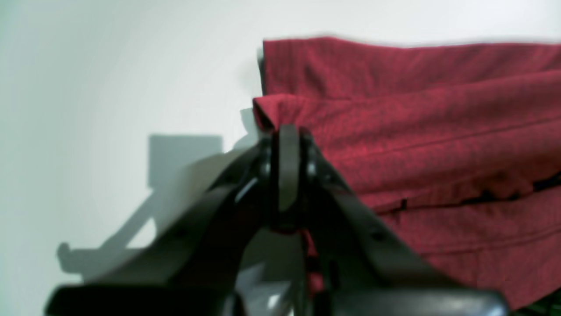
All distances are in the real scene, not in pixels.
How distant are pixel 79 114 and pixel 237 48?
100 millimetres

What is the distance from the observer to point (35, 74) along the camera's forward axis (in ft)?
0.46

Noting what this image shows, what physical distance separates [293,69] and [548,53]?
186 millimetres

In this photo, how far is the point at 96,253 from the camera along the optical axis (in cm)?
12.3

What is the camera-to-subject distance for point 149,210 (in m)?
0.13

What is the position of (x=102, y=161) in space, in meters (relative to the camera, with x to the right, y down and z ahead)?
(-0.102, 0.000, 0.132)

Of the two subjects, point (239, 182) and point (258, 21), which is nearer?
point (239, 182)

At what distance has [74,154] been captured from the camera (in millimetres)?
132

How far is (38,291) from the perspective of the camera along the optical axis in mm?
118

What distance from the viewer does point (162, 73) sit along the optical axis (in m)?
0.14

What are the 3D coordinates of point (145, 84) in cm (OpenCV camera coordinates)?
(-8.3, -4.5, 14.2)

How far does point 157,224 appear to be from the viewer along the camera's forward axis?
0.13 m

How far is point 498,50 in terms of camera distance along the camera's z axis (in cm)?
16.1

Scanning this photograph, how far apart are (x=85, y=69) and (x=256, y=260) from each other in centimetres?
15.1

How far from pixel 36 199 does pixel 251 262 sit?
121mm

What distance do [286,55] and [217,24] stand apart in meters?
0.06

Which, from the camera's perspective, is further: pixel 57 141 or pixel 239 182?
pixel 57 141

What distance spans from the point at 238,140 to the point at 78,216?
3.70 inches

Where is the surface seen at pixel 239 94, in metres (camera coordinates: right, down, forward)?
(-0.028, -0.040, 0.145)

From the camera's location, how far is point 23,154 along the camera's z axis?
0.426 feet

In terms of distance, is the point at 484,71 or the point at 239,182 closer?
the point at 239,182
